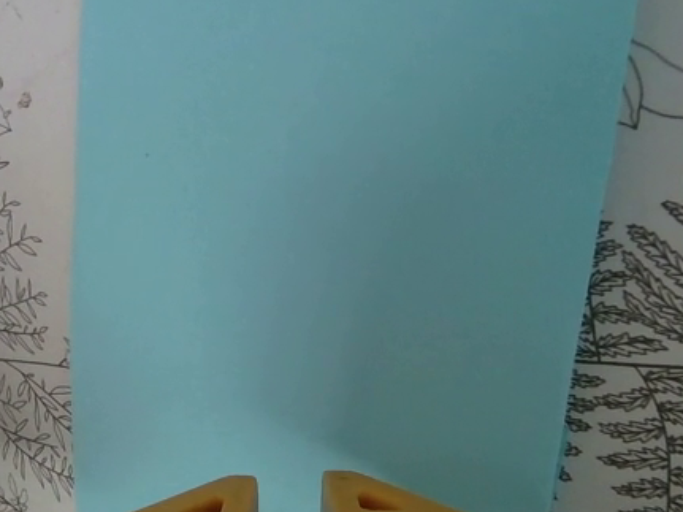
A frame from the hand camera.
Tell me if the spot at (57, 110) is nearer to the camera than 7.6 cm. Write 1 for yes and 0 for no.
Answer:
0
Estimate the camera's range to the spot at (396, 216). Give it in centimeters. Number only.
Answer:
10.0
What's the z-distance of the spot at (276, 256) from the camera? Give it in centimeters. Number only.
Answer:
11.0
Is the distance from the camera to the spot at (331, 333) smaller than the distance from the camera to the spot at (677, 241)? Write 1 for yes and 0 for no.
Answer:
0
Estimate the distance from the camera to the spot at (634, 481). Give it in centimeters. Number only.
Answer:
9.1
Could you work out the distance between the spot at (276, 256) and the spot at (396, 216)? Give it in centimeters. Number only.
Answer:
2.4
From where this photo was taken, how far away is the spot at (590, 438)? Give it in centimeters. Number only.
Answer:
9.3
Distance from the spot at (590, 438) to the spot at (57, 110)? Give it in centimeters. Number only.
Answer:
11.8
